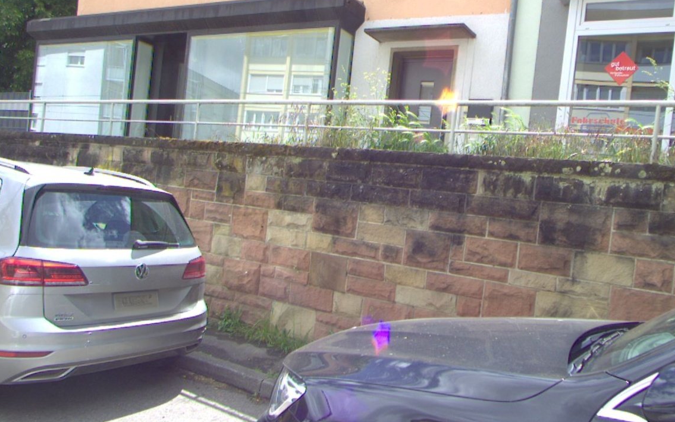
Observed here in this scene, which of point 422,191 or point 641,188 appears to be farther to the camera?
point 422,191

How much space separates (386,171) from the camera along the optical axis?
5.00m

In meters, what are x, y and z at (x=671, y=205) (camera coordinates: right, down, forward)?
(2.21, -0.04, 3.71)

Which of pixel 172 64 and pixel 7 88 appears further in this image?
pixel 7 88

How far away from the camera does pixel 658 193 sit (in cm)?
375

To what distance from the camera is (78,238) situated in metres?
3.91

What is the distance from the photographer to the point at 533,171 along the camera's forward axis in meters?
4.26

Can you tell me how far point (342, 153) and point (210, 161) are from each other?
5.63ft

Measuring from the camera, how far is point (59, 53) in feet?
45.5

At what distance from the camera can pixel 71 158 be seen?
780 cm

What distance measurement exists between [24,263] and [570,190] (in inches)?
142

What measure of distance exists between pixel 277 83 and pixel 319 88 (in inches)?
59.5

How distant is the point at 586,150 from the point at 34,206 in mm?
3853

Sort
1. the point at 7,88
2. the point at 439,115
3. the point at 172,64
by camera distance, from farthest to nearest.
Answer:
1. the point at 7,88
2. the point at 172,64
3. the point at 439,115

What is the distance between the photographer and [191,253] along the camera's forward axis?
4.65 m

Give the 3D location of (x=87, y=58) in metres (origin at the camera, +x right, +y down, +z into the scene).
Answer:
(-5.68, -3.36, 14.19)

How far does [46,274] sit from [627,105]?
4.00 metres

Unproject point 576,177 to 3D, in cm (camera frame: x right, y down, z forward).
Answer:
(173, -23, 411)

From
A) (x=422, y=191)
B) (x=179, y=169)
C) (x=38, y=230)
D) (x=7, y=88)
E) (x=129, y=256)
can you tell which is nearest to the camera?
(x=38, y=230)

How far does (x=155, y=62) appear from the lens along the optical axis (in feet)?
42.2

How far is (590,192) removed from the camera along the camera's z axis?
4008 mm

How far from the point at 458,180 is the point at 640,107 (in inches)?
55.4
